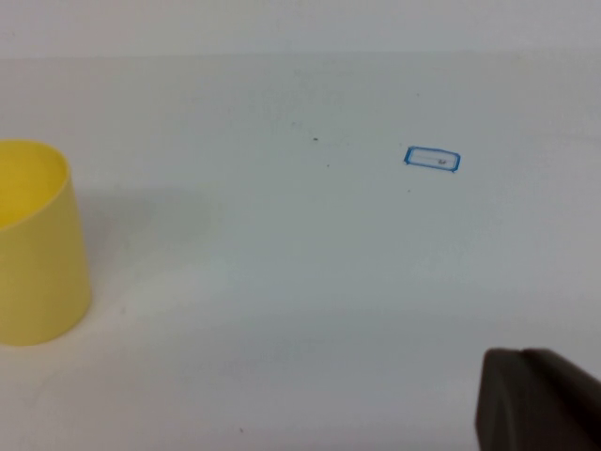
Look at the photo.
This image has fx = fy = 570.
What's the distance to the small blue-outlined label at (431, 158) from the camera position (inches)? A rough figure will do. approximately 15 inches
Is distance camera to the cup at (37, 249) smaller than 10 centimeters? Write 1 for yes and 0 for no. 0
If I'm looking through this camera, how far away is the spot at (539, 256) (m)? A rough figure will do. approximately 0.32 meters
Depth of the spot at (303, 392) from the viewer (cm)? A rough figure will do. approximately 26 centimeters
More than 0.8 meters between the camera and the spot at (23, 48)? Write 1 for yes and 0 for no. 0
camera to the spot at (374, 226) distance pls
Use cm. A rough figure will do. approximately 34 centimeters
